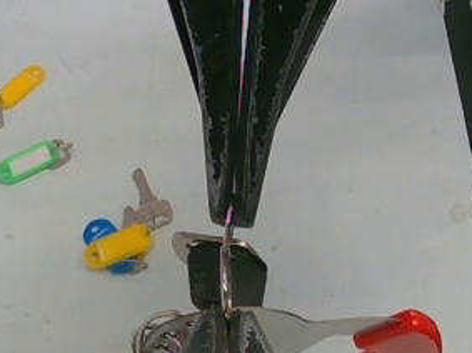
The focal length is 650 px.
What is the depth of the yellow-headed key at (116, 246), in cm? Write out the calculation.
Real size ≈ 4.9 cm
Edges: (85, 258), (152, 234)
Size in pixels = √((152 − 85)² + (258 − 234)²) = 71 px
Distance from the camera = focal length × real size / size in pixels = 650 × 4.9 / 71 = 44.9 cm
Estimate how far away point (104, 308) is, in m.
0.424
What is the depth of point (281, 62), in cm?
14.2
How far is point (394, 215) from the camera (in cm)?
43.2
